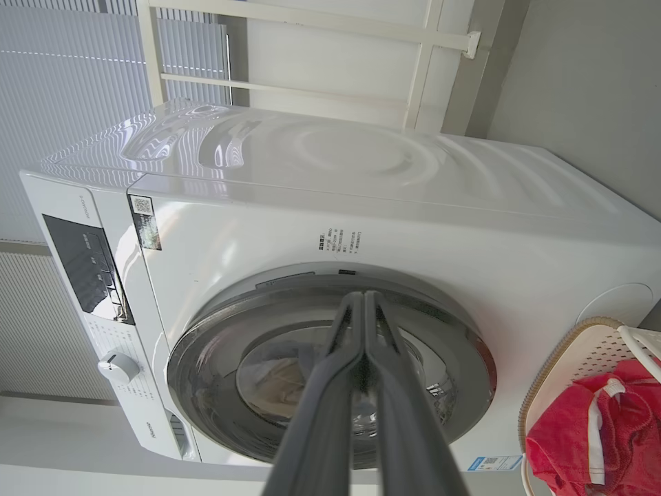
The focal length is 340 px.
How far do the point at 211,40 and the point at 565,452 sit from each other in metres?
1.320

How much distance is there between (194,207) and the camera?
39.0cm

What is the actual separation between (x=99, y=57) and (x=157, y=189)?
1.031 metres

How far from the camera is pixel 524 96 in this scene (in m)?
0.899

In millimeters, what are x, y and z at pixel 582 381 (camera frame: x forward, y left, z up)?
(466, -382, -202)

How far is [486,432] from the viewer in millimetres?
584

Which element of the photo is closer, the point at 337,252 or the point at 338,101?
the point at 337,252

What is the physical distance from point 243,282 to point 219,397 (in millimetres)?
224

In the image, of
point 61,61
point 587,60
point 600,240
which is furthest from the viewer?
point 61,61

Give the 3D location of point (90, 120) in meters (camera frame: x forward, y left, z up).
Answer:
(1.211, 0.812, 0.432)

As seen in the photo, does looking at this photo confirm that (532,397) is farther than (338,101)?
No

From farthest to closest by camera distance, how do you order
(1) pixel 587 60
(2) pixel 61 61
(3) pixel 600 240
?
(2) pixel 61 61 > (1) pixel 587 60 > (3) pixel 600 240

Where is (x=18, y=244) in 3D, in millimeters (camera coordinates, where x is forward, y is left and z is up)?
(1423, 1272, 12)

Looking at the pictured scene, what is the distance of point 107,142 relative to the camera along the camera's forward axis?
19.58 inches

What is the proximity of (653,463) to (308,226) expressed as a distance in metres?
0.498

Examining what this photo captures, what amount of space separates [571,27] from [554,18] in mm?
87

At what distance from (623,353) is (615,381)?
63 millimetres

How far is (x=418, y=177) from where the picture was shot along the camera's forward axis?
51.2 cm

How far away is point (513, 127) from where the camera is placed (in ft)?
3.069

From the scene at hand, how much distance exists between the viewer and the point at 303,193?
1.394 feet

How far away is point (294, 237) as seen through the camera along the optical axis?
0.401m

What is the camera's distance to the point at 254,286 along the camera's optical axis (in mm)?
414

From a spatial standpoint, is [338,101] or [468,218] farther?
[338,101]
